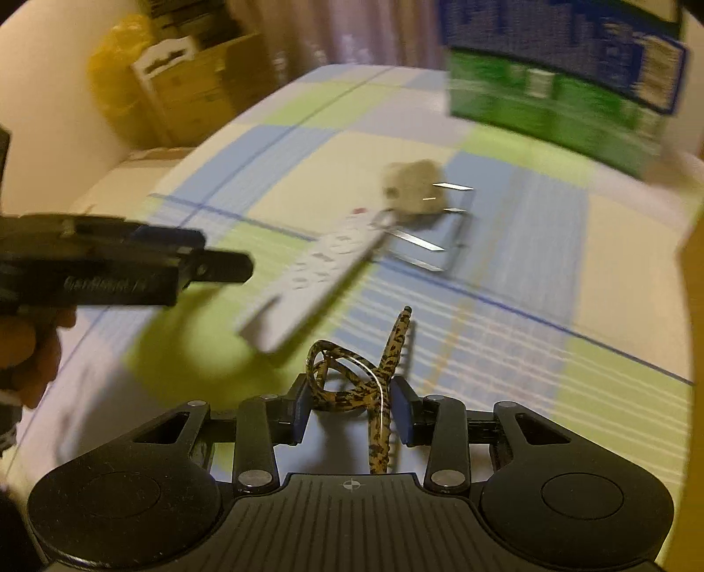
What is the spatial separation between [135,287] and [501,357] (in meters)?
0.191

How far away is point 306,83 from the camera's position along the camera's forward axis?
0.496 metres

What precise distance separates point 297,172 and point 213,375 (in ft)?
0.728

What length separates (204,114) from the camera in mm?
933

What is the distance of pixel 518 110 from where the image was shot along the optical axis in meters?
0.290

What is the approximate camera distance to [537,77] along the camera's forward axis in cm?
24.4

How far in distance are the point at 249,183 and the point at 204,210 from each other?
0.055 metres

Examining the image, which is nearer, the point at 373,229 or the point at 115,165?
the point at 373,229

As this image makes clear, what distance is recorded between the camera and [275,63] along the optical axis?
1374 mm

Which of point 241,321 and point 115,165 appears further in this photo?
point 115,165

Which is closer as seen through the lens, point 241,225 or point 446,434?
point 446,434

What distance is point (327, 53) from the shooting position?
4.069ft

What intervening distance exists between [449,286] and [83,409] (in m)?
0.306

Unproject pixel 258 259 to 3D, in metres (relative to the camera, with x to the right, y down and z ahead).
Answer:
(-0.075, -0.036, 0.258)

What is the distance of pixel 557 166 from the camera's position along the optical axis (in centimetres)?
27.4

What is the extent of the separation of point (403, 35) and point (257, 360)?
139.3cm

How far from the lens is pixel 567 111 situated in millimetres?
253

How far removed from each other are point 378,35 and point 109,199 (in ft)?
4.291

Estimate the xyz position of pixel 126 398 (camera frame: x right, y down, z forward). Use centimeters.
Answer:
(-16.9, 7.1, 20.0)

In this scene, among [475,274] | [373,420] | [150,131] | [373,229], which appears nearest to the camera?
[373,420]

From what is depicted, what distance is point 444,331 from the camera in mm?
197

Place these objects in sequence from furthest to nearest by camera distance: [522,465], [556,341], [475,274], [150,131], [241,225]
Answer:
[150,131] → [241,225] → [475,274] → [556,341] → [522,465]

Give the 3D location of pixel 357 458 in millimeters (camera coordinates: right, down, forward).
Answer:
(3, 81, 161)
